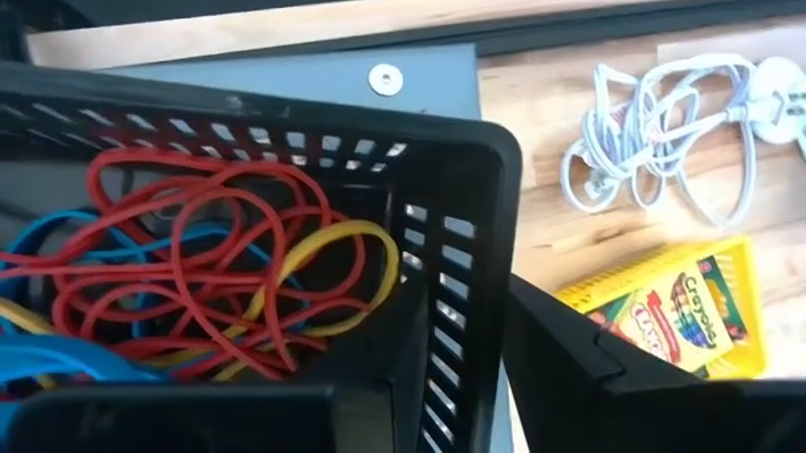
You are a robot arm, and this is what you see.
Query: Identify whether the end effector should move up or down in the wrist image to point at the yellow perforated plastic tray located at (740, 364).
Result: down
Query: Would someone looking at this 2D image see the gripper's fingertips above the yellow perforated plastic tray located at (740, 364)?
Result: yes
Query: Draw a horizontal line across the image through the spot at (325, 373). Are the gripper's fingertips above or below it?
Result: above
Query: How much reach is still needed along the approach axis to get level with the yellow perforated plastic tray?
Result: 17.3 centimetres
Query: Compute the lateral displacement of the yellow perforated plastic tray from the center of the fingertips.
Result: 23.1 centimetres right
